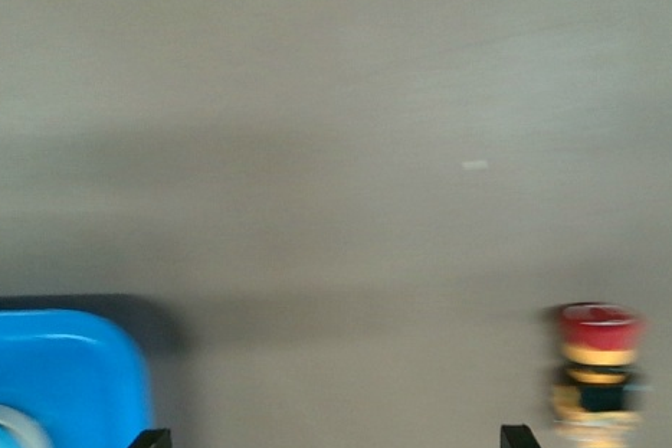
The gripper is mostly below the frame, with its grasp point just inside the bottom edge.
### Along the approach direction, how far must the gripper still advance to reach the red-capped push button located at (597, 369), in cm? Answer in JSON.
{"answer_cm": 13.6}

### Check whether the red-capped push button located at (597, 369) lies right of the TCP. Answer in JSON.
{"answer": true}

